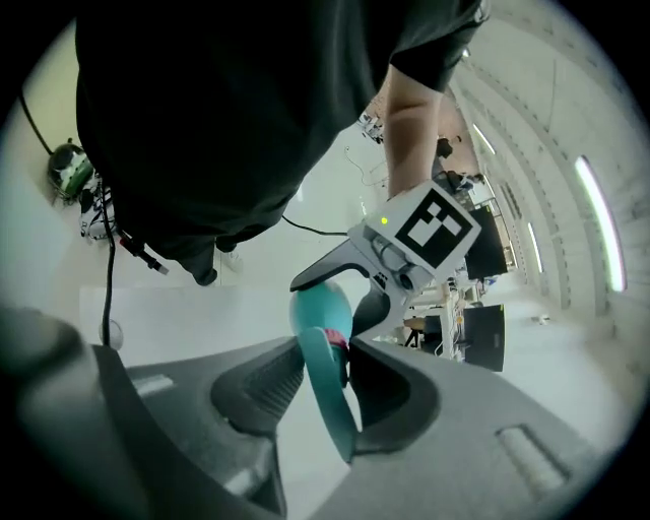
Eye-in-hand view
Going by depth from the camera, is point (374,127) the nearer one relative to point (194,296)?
No
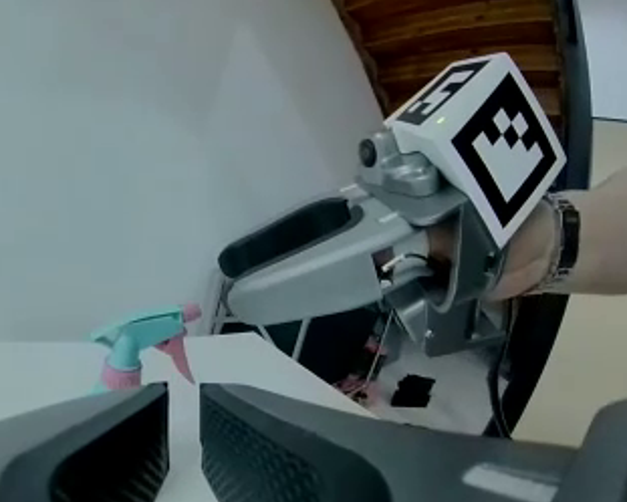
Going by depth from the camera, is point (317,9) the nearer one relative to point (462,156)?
No
